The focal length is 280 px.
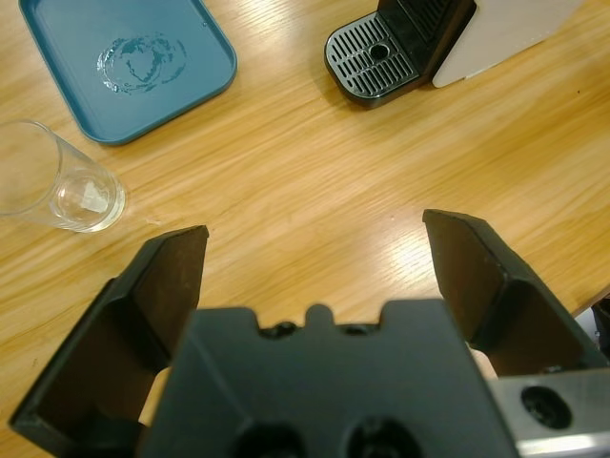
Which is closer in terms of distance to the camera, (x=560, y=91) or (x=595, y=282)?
(x=595, y=282)

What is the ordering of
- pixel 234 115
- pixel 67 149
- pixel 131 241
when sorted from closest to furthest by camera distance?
pixel 67 149, pixel 131 241, pixel 234 115

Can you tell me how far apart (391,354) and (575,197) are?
1.239 ft

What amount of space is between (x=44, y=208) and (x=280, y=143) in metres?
0.200

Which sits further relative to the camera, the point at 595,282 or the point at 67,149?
the point at 595,282

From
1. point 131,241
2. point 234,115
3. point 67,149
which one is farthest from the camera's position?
point 234,115

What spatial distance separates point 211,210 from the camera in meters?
0.279

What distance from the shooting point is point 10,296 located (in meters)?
0.259

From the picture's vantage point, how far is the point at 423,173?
29.5cm

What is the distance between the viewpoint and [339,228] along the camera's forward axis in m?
0.283

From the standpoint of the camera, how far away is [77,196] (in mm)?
217

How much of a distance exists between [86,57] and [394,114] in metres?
0.329

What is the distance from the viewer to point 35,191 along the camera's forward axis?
0.877 ft

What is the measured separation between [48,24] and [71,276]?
0.280 meters

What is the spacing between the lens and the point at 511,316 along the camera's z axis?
7.7cm

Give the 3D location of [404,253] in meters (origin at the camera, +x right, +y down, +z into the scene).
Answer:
(0.094, 0.006, 0.284)

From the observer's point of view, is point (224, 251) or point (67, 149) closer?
point (67, 149)

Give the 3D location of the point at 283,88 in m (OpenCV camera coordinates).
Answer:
(-0.029, -0.167, 0.298)

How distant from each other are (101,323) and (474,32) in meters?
0.316

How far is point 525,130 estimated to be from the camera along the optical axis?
0.307 meters

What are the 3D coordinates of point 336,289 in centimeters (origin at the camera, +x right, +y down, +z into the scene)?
(2.5, 4.1, 27.6)

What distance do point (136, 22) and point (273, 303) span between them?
13.07 inches

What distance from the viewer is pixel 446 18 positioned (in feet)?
0.723
